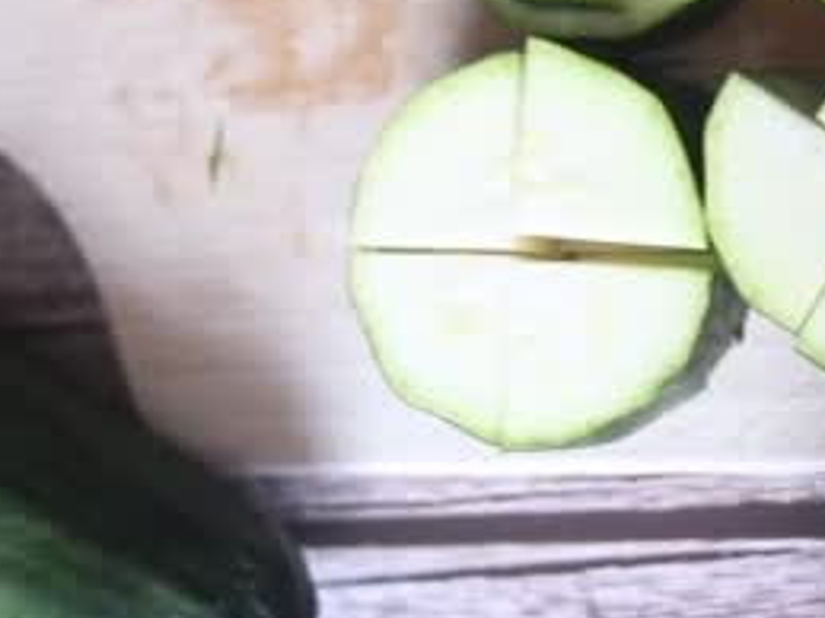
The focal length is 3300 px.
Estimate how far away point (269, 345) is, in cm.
51.4
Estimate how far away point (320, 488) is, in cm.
52.6
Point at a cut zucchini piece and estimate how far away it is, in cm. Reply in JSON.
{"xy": [530, 339], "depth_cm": 49.0}
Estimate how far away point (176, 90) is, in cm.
51.9
